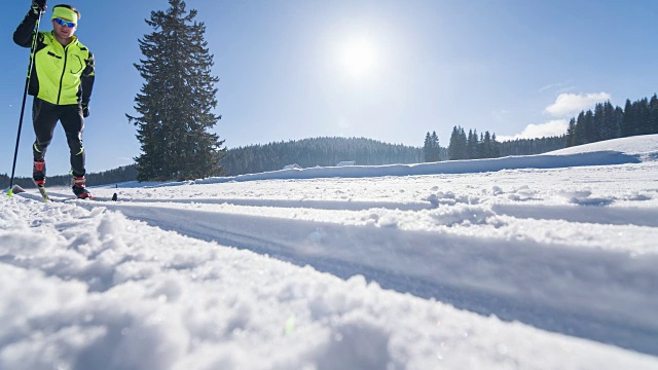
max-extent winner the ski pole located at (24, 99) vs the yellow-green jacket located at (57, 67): the ski pole
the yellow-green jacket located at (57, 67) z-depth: 10.0ft
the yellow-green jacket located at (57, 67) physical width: 2.1ft
